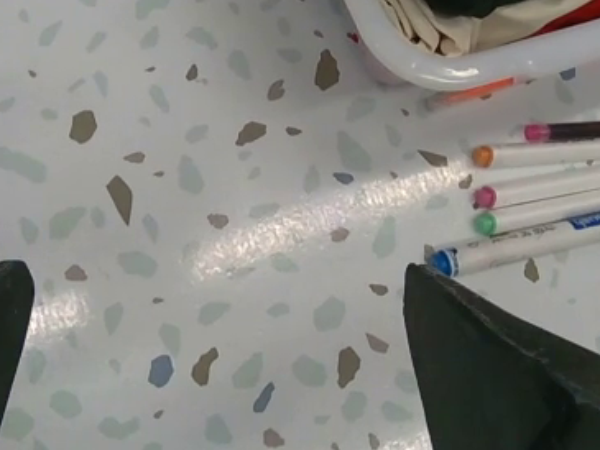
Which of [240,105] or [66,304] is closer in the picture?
[66,304]

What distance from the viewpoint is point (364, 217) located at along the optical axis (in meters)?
0.356

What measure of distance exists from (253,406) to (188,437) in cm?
3.6

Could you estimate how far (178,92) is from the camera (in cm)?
34.9

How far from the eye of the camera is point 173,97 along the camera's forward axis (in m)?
0.348

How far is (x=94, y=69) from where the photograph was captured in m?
0.343

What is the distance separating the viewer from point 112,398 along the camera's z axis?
1.047 ft

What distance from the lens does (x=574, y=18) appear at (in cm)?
30.8

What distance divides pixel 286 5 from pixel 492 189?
157mm

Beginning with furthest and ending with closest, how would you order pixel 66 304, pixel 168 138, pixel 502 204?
pixel 502 204 > pixel 168 138 > pixel 66 304

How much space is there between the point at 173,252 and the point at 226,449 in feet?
0.333

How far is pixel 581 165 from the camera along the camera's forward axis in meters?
0.385

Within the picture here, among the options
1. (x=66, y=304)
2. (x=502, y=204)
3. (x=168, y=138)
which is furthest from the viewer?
(x=502, y=204)

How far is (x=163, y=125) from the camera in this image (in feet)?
1.130

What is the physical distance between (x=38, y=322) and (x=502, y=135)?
27.6 cm

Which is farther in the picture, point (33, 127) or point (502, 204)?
point (502, 204)

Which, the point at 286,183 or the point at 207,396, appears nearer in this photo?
the point at 207,396

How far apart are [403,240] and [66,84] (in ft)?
0.669

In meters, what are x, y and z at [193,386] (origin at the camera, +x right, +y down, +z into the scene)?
(-0.054, 0.081, 0.327)

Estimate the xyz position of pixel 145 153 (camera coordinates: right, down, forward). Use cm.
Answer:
(-8.4, -3.9, 34.1)

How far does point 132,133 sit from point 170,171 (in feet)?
0.097

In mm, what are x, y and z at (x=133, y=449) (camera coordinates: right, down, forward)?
(-82, 109, 317)

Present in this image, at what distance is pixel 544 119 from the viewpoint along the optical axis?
1.263 feet
